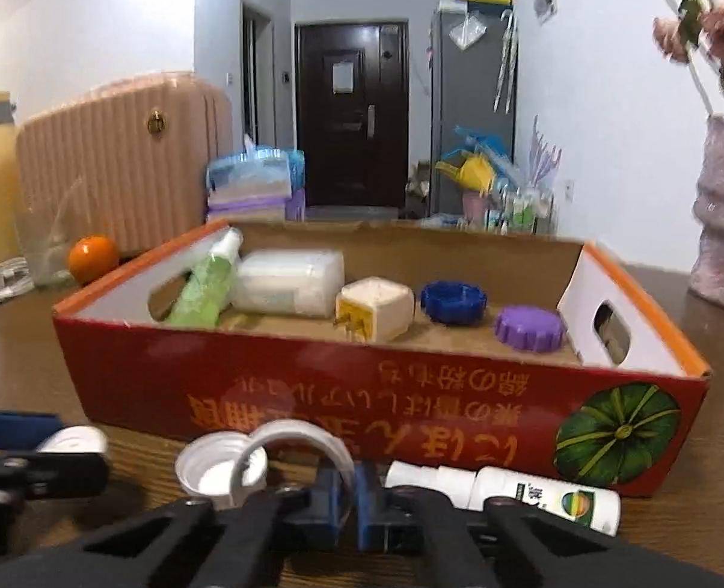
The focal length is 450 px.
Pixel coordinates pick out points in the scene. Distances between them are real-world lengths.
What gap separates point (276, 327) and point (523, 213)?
5.755 ft

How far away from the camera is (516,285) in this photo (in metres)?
0.376

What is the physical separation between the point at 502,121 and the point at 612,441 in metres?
3.012

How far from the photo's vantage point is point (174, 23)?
2.302 meters

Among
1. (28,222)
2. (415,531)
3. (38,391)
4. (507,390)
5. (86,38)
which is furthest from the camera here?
(86,38)

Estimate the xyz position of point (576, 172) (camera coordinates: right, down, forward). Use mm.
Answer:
(879, -530, 1657)

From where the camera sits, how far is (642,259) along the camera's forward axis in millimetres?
1086

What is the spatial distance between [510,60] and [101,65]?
273.5 centimetres

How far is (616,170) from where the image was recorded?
126.8 centimetres

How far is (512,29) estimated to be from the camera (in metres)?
2.511

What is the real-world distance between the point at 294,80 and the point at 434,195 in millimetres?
2437

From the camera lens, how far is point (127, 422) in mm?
218

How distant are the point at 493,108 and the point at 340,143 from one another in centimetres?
221.9

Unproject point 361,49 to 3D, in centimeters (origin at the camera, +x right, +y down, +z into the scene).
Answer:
(1.8, -263.8, 426.5)

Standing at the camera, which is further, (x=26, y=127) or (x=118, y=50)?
(x=118, y=50)

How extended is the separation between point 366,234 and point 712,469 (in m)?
0.320

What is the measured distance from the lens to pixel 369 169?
4.713 metres

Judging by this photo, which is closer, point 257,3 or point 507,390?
point 507,390

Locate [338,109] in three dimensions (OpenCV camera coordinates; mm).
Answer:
(-237, -1995, 4521)

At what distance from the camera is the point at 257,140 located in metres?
3.751

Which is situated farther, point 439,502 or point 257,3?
point 257,3

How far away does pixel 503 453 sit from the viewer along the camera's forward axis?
0.177 metres

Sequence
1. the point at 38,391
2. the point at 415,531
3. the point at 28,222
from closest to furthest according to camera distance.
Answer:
1. the point at 415,531
2. the point at 38,391
3. the point at 28,222
